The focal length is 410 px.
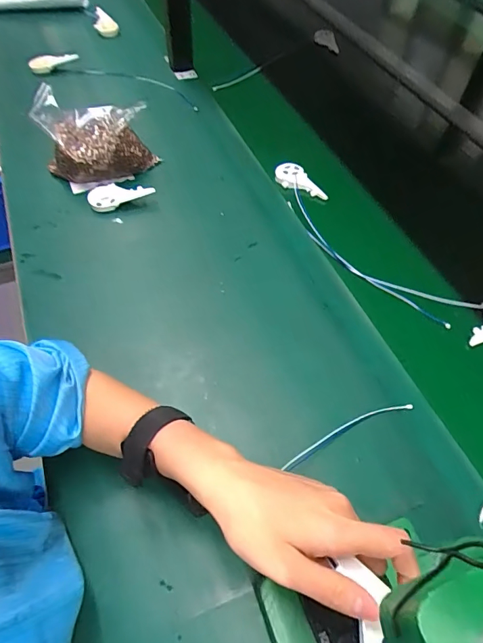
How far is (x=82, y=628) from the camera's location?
0.327 m

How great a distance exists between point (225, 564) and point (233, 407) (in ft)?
0.474

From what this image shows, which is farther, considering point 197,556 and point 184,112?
point 184,112

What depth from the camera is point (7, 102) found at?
924 mm

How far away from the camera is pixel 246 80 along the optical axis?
0.834 metres

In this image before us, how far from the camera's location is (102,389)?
35.3 centimetres

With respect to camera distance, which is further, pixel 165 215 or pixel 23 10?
pixel 23 10

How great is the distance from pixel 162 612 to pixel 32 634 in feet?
0.444

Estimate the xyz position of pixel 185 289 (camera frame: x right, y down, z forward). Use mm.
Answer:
(-73, -41, 529)

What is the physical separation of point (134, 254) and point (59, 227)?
0.398ft

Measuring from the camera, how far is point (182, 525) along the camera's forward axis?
37.3 cm

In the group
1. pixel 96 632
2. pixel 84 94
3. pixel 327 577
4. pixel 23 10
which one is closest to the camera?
pixel 327 577

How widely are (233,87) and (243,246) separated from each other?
0.452m

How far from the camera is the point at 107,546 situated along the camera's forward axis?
36.3 cm

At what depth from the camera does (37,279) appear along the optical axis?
539 millimetres

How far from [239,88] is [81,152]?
392mm

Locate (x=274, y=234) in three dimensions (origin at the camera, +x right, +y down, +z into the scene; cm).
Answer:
(4.7, -12.1, 57.3)

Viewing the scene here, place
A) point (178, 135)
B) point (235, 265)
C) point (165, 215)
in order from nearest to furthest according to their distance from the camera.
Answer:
1. point (235, 265)
2. point (165, 215)
3. point (178, 135)

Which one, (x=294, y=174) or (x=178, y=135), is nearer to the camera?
(x=294, y=174)

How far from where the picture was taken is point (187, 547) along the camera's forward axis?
1.192ft

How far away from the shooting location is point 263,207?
2.011 feet

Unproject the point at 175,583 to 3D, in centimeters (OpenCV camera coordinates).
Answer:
(-5.6, 22.2, 34.8)

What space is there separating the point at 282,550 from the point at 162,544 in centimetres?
17.4
